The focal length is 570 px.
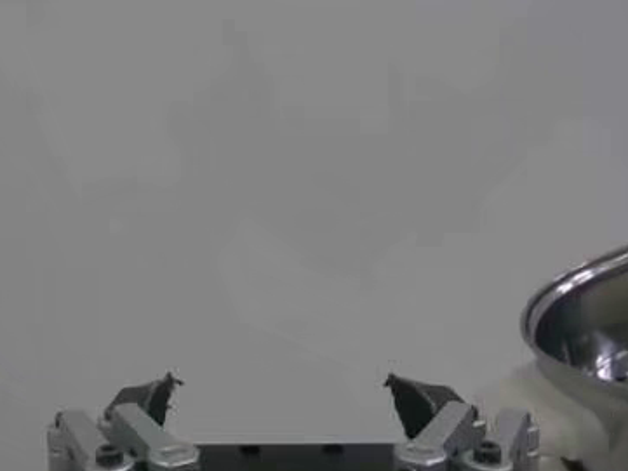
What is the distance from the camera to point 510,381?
1.164 ft

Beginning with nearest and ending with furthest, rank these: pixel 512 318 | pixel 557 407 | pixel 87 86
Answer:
pixel 557 407
pixel 87 86
pixel 512 318

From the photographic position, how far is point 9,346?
0.579 m

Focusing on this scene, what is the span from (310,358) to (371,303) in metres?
0.088

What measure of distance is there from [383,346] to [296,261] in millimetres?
132

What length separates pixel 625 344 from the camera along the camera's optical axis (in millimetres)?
422

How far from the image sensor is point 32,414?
1.941ft

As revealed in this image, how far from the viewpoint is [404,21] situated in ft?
1.878

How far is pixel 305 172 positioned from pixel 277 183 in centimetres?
3.0

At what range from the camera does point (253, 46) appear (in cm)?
56.4

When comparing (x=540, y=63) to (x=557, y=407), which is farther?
(x=540, y=63)

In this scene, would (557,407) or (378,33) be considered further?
(378,33)

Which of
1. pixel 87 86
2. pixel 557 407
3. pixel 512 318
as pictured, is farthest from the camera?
pixel 512 318

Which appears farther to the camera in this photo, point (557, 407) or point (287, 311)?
point (287, 311)

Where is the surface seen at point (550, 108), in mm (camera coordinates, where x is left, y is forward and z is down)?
(-231, 595, -124)

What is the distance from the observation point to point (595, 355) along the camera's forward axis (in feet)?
1.358

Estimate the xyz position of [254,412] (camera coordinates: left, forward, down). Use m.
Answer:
(0.065, 0.618, 0.194)

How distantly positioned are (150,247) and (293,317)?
167 millimetres

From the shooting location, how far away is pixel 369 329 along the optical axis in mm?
615

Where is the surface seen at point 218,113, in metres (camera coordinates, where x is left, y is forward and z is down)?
(0.096, 0.570, -0.121)

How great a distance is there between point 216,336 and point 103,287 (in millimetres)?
130

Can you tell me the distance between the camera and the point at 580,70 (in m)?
0.591

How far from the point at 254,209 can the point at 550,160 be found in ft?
0.986
